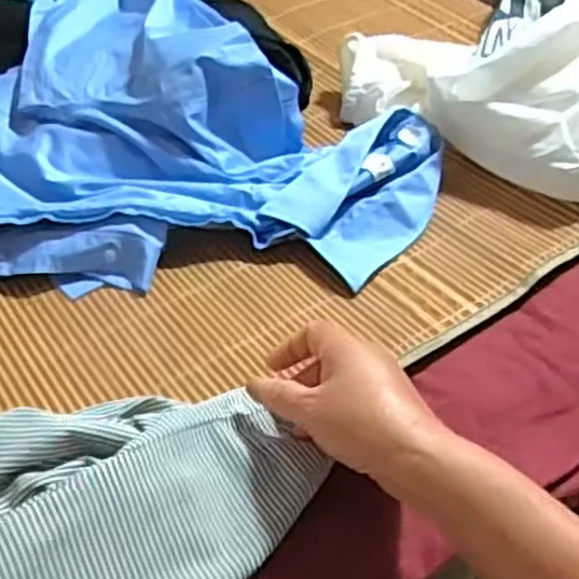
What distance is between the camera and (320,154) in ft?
2.28

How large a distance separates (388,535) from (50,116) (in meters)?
0.47

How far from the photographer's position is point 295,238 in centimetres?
64.5

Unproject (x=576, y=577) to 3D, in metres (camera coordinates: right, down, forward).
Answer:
(0.129, 0.130, 0.370)

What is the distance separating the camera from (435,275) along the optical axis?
63.5cm

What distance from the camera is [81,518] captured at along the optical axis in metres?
0.43

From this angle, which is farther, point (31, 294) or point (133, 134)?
point (133, 134)

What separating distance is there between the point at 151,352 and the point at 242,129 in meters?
0.24

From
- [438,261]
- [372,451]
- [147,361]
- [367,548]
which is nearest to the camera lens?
[372,451]

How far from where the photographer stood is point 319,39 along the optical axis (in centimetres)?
90.9

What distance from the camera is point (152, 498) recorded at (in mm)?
447

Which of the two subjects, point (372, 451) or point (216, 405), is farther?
point (216, 405)

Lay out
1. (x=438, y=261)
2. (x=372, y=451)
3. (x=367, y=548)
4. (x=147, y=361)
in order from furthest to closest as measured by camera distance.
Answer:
(x=438, y=261) → (x=147, y=361) → (x=367, y=548) → (x=372, y=451)

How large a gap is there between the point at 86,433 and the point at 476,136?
0.42m

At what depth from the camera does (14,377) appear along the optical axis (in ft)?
1.83

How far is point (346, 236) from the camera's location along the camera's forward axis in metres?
0.67

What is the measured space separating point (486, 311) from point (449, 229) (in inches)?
3.85

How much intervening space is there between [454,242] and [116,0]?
45.3 cm

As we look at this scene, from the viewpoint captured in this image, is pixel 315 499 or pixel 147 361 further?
pixel 147 361

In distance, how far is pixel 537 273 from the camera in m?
0.62

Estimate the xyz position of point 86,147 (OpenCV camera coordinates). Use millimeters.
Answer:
(-176, -124, 691)

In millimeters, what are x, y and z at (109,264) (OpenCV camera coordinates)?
(-139, -19, 616)

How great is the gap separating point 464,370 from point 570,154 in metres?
0.20
